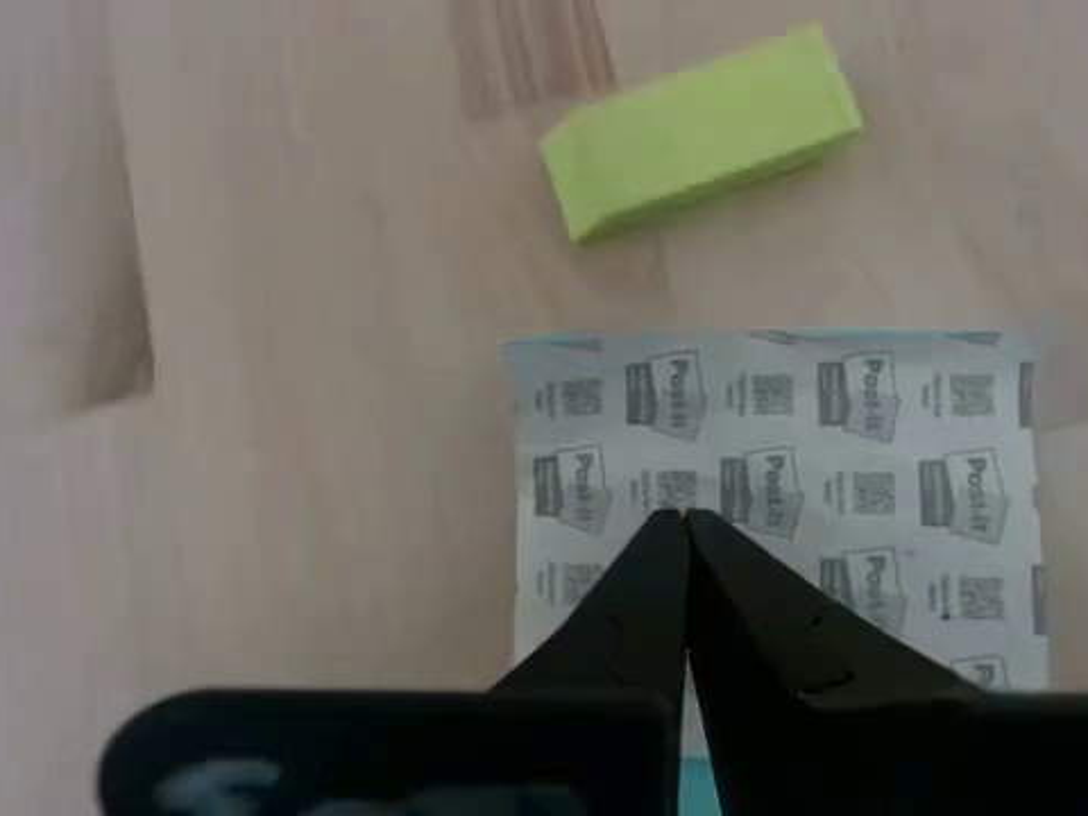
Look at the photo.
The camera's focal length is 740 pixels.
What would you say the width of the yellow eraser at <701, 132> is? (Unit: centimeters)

~2.1 centimeters.

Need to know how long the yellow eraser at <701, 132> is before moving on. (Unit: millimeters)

~51 millimeters.

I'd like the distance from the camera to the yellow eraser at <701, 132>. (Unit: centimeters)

~12.0 centimeters.

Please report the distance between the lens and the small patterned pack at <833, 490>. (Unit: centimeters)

~11.4 centimeters.

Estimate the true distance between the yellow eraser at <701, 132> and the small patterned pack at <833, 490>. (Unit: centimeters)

~6.2 centimeters.

